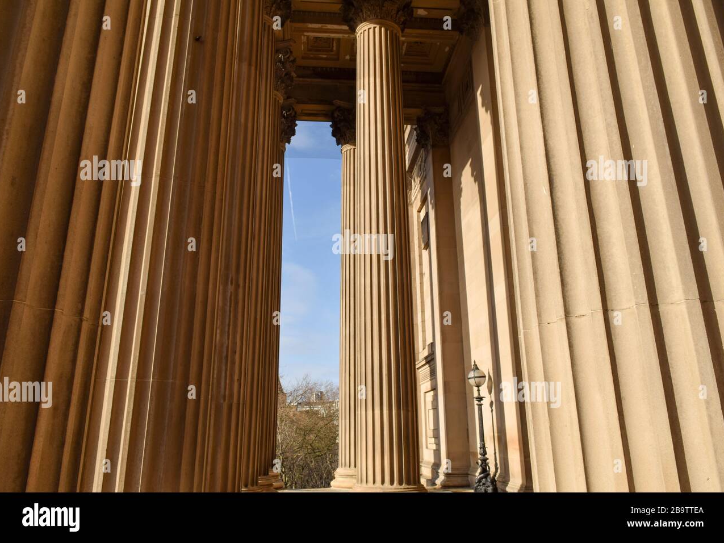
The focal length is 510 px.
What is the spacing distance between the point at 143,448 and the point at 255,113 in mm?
10925

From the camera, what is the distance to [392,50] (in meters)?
20.3

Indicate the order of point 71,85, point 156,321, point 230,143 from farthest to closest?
point 230,143 > point 156,321 > point 71,85

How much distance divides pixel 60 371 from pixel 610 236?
19.3 feet

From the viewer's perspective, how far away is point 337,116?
2817 centimetres

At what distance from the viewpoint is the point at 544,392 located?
6055 mm

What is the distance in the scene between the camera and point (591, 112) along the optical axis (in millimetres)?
6175

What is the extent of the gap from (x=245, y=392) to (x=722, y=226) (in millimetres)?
11918

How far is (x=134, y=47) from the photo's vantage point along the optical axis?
21.3ft

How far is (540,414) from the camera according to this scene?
613cm

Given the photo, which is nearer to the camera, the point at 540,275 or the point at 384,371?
the point at 540,275

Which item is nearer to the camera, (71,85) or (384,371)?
(71,85)

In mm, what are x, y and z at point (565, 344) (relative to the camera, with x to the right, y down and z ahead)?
(2283, 817, 5754)

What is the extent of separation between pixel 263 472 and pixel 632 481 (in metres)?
16.3

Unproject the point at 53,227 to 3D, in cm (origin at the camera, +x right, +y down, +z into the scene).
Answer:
(-303, -43, 505)

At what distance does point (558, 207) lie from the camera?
6238 mm

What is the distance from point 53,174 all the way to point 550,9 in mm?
6272

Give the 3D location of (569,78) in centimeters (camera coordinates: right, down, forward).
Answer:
(258, -240, 639)

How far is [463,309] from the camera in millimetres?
26522

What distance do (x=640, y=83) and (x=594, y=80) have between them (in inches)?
19.8

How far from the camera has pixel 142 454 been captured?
6079 millimetres

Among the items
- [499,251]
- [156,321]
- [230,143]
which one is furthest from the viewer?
[499,251]

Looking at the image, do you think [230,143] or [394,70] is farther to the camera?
[394,70]
